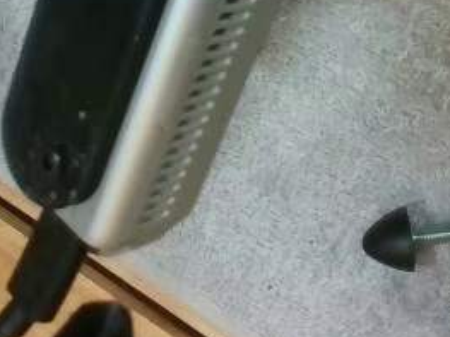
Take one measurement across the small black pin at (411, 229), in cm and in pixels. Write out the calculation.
Real size ≈ 1.5 cm
Edge pixels: (398, 208), (424, 250)
Apparent size = √((424 − 398)² + (250 − 208)²) = 49 px
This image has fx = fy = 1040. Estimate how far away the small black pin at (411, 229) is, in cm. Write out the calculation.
Distance = focal length × real size ÷ apparent size = 1040 × 1.5 ÷ 49 = 31.8 cm
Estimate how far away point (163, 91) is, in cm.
16.6
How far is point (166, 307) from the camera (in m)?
0.363
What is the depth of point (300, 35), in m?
0.337
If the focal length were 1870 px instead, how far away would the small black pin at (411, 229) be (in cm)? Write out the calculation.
Distance = focal length × real size ÷ apparent size = 1870 × 1.5 ÷ 49 = 57.2 cm
